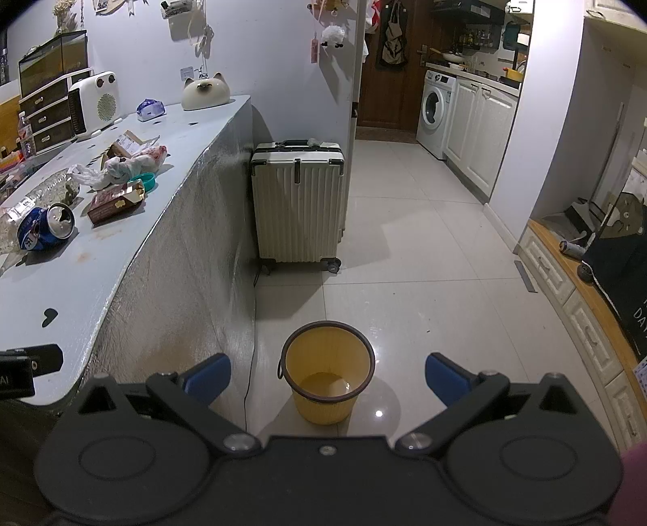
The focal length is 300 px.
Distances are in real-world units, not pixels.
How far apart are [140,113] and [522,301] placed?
1.877m

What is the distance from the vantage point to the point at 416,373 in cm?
104.2

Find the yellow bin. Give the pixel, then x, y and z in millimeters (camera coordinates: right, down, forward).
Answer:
(327, 370), at (-12, 308, 1006)

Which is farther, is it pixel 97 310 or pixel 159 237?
pixel 159 237

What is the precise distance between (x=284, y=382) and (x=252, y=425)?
189 mm

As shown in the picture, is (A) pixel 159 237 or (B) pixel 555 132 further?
(B) pixel 555 132

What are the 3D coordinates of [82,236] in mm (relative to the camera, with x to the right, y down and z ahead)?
(-354, -63, 317)

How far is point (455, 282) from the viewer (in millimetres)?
1403

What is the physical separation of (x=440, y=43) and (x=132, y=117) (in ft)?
10.331

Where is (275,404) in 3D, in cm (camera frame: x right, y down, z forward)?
(-18.4, 41.0, 93.3)

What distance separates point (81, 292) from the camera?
24.5 cm

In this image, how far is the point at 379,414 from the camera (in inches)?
36.47

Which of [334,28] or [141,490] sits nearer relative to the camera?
[141,490]

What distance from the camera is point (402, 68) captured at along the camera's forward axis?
2.592 metres

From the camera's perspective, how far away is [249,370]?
38.51 inches

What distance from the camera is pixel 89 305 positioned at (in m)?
0.233

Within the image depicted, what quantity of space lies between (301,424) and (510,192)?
1.740 metres

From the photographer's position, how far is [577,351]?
1088 mm
